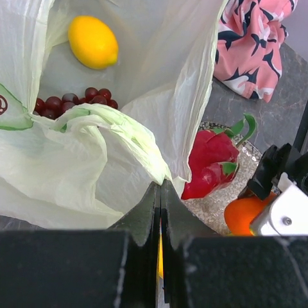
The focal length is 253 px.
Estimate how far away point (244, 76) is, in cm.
48.4
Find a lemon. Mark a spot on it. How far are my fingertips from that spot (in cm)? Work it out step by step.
Where the fingertips would meet: at (161, 186), depth ≈ 14.9 cm
Lemon: at (93, 42), depth ≈ 36.6 cm
Forward = object depth - fingertip depth = 36.6 - 14.9 = 21.7 cm
Right of the fingertips ≈ -10.2 cm
Down from the fingertips ≈ -18.4 cm
Distance = √(forward² + right² + down²) = √(21.7² + (-10.2)² + (-18.4)²) = 30.2 cm
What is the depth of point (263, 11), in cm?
48.1
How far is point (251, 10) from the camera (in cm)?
46.6
